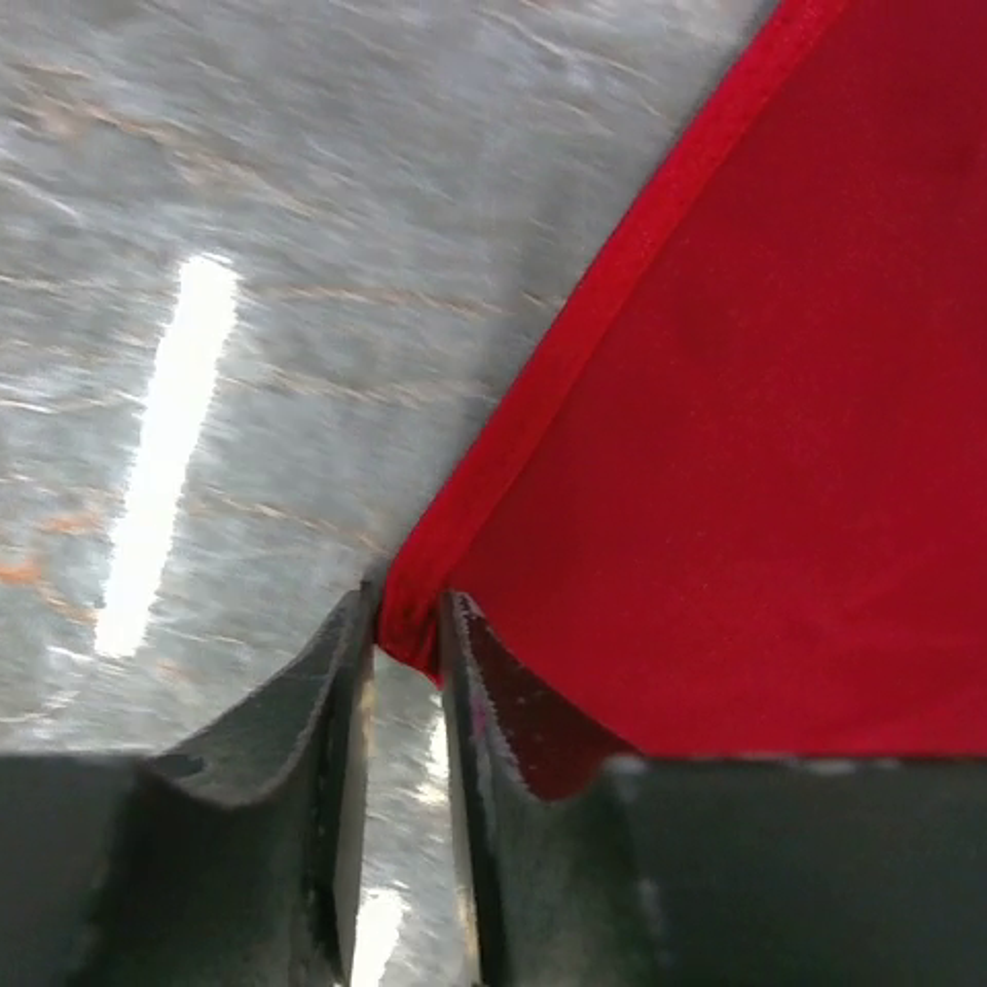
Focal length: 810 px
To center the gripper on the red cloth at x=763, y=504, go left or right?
right
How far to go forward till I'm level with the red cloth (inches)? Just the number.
0.4
